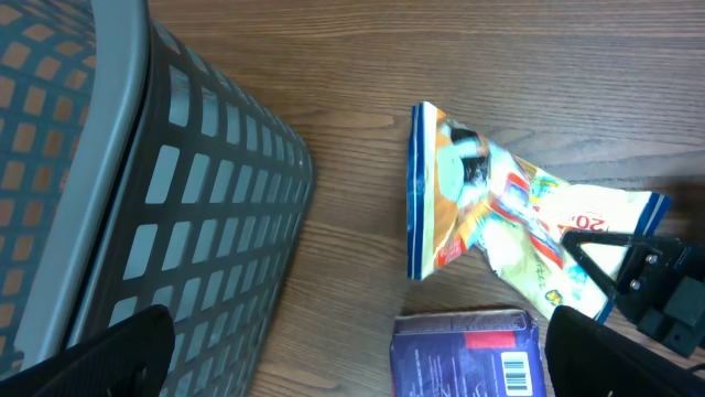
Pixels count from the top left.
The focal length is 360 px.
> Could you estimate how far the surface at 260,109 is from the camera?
25.9 cm.
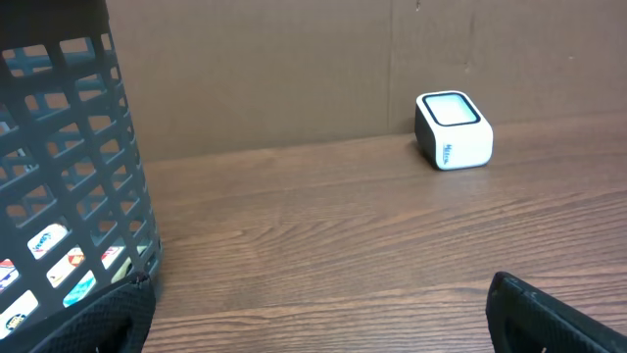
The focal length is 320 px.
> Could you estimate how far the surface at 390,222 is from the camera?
39.6 cm.
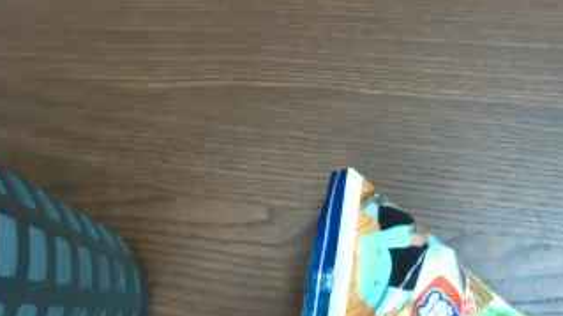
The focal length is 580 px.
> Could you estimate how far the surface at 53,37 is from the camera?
47.8 cm.
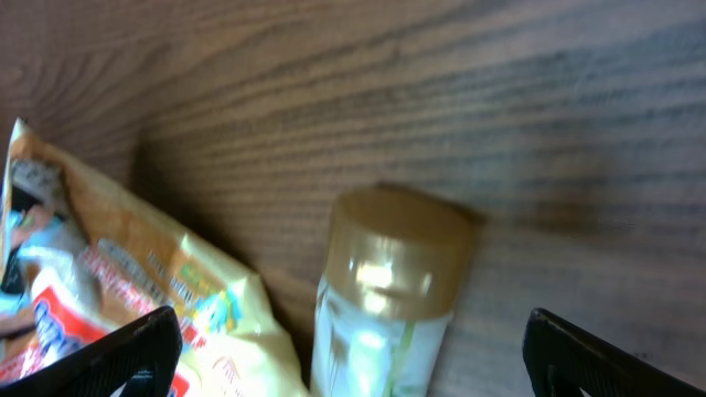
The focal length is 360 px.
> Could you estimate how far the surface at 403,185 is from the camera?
15.1 cm.
